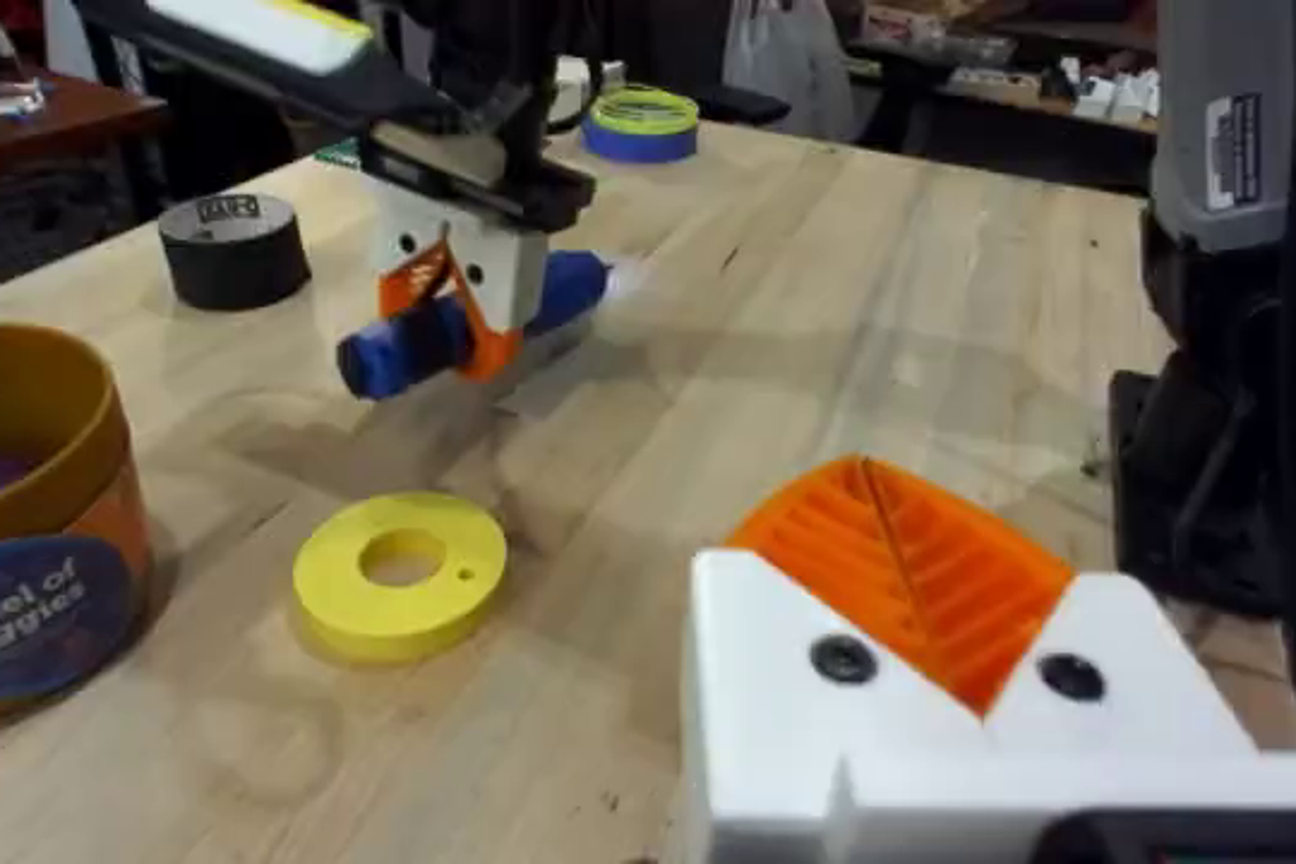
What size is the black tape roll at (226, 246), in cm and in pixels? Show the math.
Actual span ≈ 8.1 cm
Edges: (170, 268), (297, 234)
Apparent span = sqrt((297 - 170)^2 + (268 - 234)^2) = 131 px
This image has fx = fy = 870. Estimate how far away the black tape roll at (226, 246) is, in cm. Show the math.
Distance from the camera = focal length * actual span / apparent span = 870 * 8.1 / 131 = 53.8 cm
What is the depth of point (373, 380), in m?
0.43
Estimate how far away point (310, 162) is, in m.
0.80
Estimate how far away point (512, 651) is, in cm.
35.6
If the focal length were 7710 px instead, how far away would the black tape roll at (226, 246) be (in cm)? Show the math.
Distance from the camera = focal length * actual span / apparent span = 7710 * 8.1 / 131 = 476.7 cm
